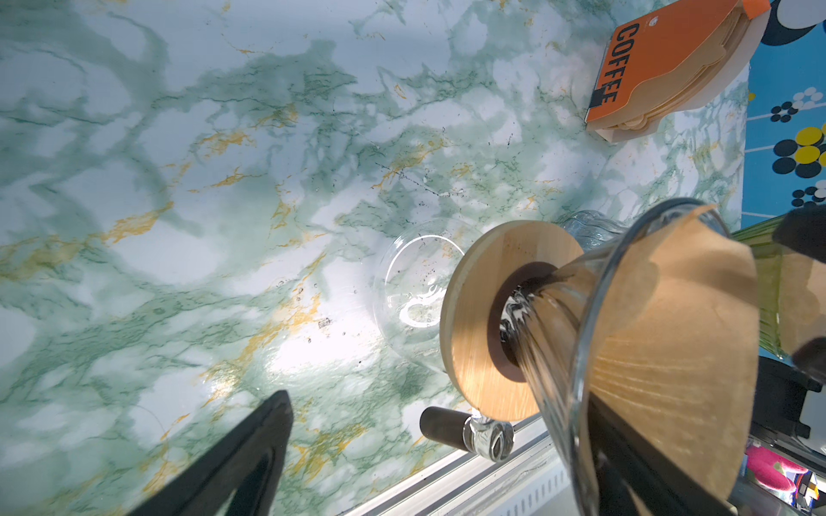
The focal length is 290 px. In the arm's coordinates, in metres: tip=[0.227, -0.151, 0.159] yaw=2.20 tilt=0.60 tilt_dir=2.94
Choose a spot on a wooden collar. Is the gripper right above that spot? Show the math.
Wooden collar: at (483, 321)
Going straight down, the gripper lands at: (341, 294)
Gap right in the picture ~ 0.045 m
Gap up in the picture ~ 0.011 m (as if seen from straight overhead; perspective puts the point's pixel below the landing spot)
Picture right, in the arm's axes = (cos(yaw), sin(yaw)) = (cos(2.20), sin(2.20)) = (-0.589, 0.808)
Picture up, in the arm's axes = (-sin(yaw), cos(yaw)) = (-0.808, -0.589)
Move = gap right * picture right + gap up * picture up = 0.045 * (-0.589, 0.808) + 0.011 * (-0.808, -0.589) = (-0.035, 0.030) m
Target = tip + move = (0.227, -0.151) + (-0.035, 0.030) = (0.192, -0.121) m
Length of the move = sqrt((-0.035)**2 + 0.030**2) = 0.046 m
Lined up (within 0.02 m)? 0.046 >= 0.02, so no
